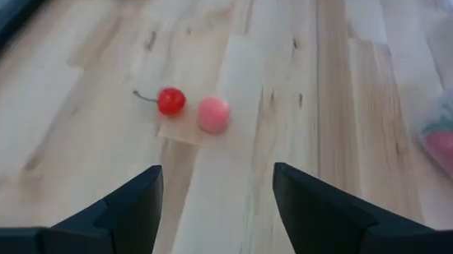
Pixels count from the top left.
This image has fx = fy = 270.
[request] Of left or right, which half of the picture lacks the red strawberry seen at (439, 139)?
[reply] left
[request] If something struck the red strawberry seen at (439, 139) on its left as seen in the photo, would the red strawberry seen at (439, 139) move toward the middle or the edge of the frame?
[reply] the edge
